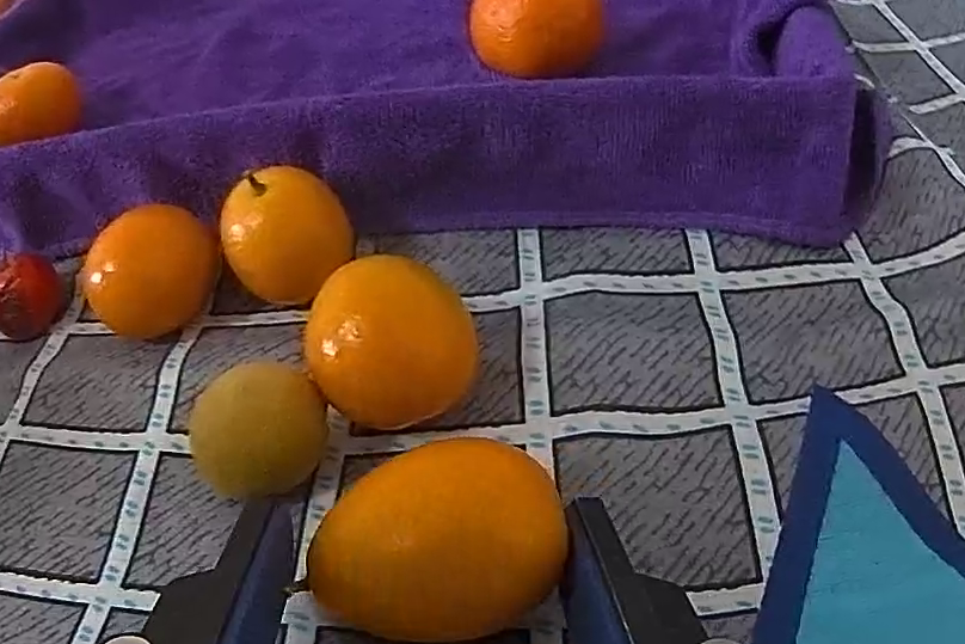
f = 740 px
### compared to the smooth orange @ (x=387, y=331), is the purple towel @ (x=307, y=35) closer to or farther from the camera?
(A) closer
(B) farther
B

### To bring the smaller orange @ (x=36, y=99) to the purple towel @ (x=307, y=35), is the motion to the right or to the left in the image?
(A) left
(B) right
B

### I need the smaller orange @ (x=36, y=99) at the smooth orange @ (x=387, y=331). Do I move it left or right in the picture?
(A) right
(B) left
A

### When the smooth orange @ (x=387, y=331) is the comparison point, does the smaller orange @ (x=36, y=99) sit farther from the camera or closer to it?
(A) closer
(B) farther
B

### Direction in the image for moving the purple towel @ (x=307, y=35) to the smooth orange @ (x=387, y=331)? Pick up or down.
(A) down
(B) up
A

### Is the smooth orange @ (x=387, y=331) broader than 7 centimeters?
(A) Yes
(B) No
B

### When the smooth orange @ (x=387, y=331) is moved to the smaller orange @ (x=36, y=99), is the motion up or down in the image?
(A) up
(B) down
A

